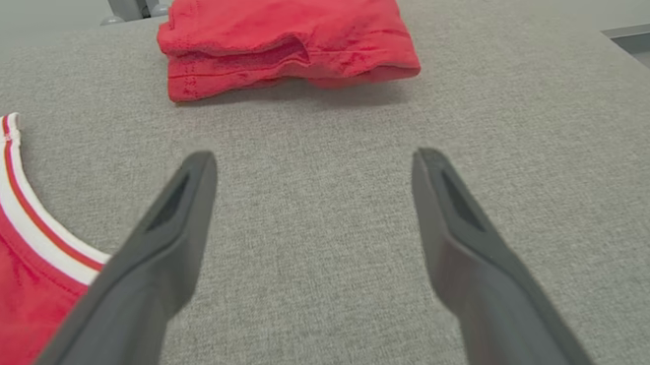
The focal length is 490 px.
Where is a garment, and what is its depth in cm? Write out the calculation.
Location: (292, 20)
Edges: (159, 43), (398, 10)
Size in pixels = √((398 − 159)² + (43 − 10)²) = 241 px
Real size ≈ 13.9 cm
Depth = focal length × real size / size in pixels = 490 × 13.9 / 241 = 28.3 cm
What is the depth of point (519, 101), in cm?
29.2
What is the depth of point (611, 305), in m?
0.190
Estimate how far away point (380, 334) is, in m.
0.186
